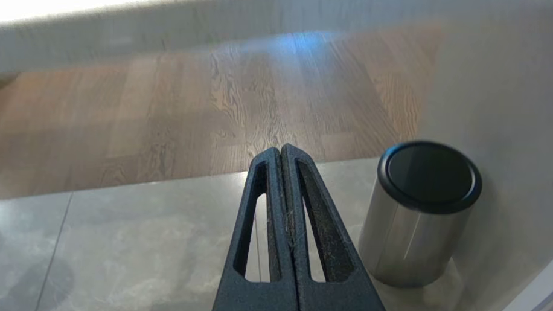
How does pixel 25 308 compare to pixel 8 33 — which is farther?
pixel 25 308

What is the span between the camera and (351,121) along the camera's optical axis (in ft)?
4.617

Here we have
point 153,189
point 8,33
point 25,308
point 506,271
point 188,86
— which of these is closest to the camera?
point 8,33

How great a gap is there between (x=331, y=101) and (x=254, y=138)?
0.345m

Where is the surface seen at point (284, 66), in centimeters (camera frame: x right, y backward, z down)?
(3.1, -166.3, -37.2)

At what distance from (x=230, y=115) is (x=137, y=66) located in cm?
58.3

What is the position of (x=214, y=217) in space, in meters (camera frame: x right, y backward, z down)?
(-0.187, -1.136, 0.187)

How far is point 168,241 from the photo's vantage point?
108.4cm

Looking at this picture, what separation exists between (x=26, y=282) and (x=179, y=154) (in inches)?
23.44

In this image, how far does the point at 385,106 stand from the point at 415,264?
0.705 metres

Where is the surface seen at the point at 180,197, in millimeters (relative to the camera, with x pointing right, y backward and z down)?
(-302, -1196, 132)

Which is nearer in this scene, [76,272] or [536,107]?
[536,107]

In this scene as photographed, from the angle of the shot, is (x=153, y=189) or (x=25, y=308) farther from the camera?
(x=153, y=189)

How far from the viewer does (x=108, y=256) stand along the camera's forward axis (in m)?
1.055

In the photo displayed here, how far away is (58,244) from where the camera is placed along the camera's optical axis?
1.088m

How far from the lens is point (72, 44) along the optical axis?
0.881 feet

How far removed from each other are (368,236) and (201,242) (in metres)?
0.457

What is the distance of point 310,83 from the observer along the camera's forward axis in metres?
1.573

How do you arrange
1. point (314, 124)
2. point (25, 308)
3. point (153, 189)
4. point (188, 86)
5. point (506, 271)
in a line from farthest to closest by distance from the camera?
point (188, 86) → point (314, 124) → point (153, 189) → point (25, 308) → point (506, 271)

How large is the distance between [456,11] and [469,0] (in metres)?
0.011

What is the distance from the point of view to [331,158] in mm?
1286

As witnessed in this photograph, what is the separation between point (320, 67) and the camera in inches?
65.02

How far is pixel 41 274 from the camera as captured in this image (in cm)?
102.0
